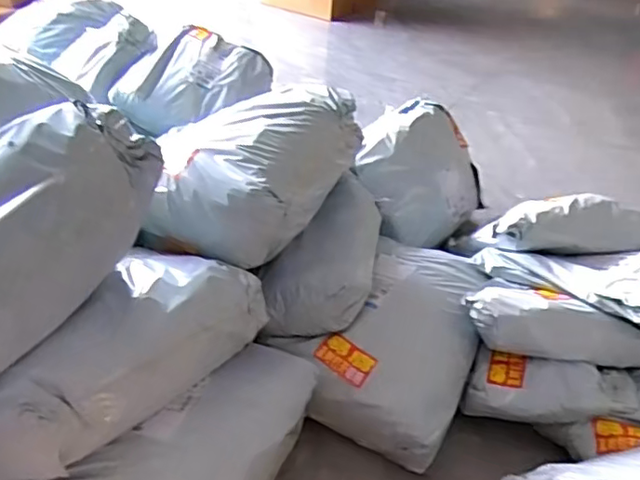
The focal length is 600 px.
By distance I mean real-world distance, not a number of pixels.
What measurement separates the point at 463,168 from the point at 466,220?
11.4cm

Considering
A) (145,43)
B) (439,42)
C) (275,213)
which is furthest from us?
(439,42)

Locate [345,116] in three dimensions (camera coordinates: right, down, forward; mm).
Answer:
(41, -198, 975)

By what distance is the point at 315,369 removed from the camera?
89.1 cm

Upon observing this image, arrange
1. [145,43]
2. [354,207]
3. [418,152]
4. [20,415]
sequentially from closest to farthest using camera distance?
[20,415], [354,207], [418,152], [145,43]

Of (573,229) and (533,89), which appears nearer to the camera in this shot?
(573,229)

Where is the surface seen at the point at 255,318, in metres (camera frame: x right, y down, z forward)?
(-0.088, 0.106, 0.814)

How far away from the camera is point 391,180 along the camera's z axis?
1.168 metres

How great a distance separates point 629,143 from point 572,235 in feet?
3.425

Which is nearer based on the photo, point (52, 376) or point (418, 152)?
point (52, 376)

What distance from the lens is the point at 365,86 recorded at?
1.949m

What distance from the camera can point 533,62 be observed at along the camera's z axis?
2.361m

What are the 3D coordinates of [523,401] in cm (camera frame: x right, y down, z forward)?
(30.1, 24.0, 91.5)

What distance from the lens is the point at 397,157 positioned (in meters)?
1.188

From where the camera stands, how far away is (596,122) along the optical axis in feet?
6.632

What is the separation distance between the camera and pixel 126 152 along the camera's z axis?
67.9 centimetres

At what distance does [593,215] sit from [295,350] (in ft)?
1.875

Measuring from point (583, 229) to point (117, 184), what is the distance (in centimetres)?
78.6

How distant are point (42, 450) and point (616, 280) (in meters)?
0.840

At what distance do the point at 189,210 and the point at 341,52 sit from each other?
59.73 inches

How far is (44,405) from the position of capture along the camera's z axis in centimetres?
61.5

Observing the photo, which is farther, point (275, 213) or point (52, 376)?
point (275, 213)

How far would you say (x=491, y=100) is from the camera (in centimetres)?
201.3
